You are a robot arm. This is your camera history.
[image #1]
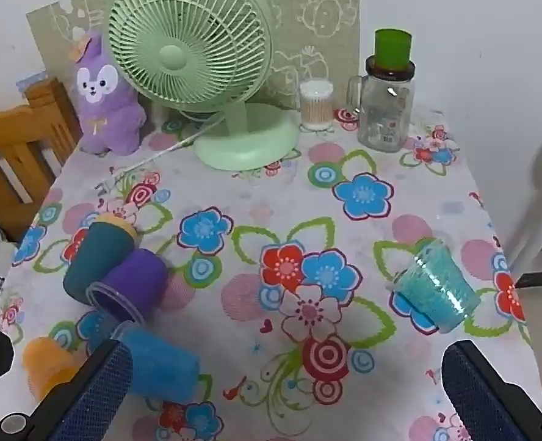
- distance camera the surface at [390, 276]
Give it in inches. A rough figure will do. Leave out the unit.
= 17
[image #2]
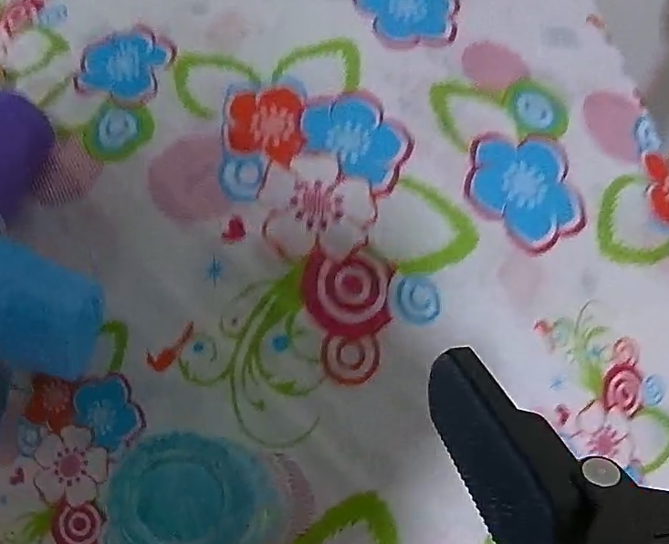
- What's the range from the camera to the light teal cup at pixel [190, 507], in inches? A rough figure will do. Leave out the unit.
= 7
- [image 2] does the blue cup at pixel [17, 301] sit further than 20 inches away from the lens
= No.
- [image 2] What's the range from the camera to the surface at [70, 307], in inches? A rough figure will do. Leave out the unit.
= 9
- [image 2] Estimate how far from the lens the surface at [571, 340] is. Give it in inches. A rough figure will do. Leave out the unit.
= 12
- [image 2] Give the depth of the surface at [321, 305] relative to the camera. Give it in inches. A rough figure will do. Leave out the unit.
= 12
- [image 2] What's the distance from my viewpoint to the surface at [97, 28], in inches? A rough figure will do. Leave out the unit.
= 15
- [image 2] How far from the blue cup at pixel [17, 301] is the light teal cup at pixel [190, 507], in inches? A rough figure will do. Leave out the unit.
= 5
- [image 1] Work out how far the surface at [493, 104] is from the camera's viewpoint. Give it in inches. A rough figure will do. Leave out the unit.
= 25
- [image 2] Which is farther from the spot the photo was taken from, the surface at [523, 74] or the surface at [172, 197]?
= surface at [523, 74]
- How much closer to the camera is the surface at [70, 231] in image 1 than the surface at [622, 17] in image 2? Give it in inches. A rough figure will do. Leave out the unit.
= 6
